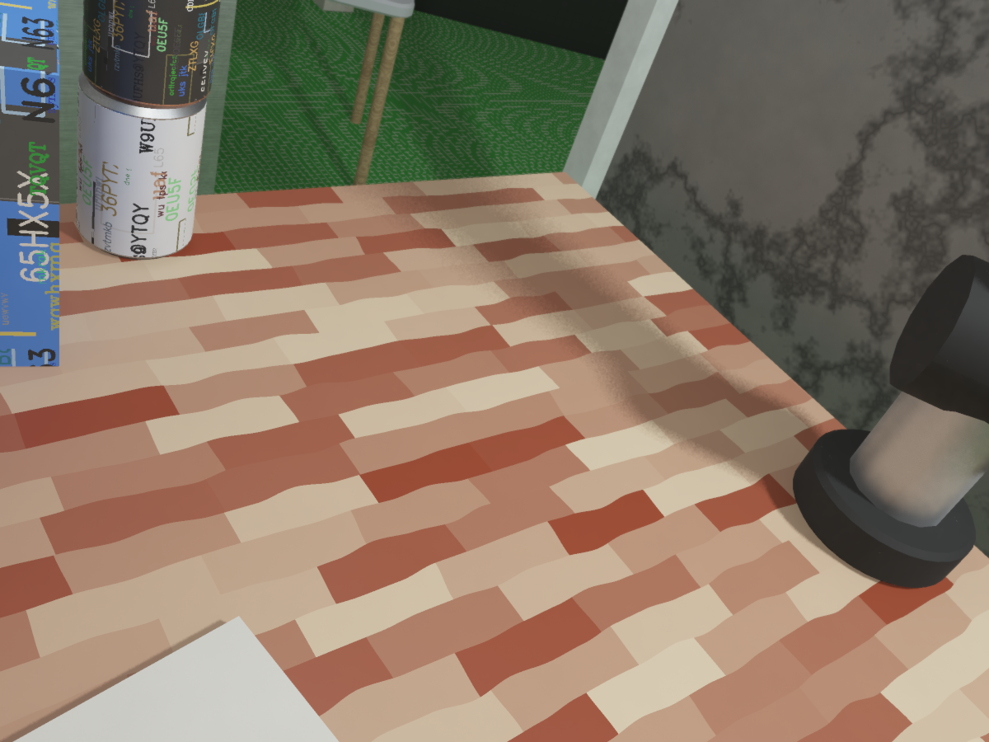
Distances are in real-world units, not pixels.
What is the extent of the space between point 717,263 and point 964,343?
38.2 cm

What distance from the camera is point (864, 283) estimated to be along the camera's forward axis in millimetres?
751

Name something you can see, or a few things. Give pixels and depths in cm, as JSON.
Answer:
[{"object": "can", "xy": [136, 174], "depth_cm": 56.0}]

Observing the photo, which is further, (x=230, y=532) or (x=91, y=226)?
(x=91, y=226)

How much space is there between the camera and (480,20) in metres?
3.250

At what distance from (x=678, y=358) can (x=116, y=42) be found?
0.443m

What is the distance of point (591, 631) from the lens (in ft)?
1.591

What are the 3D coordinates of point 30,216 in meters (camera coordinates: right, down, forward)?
(-0.228, -0.076, 0.448)

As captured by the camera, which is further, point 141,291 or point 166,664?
point 141,291

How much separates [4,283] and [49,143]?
86mm

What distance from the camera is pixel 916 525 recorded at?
0.579 m

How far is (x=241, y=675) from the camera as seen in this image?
0.398 m

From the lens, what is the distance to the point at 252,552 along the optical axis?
45.9 cm

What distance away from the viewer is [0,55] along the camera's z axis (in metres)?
0.404

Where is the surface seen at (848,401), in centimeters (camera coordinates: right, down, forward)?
(30.4, 2.7, 78.2)

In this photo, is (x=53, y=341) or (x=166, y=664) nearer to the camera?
(x=166, y=664)

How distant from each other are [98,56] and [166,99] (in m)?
0.042

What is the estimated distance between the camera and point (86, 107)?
21.34 inches
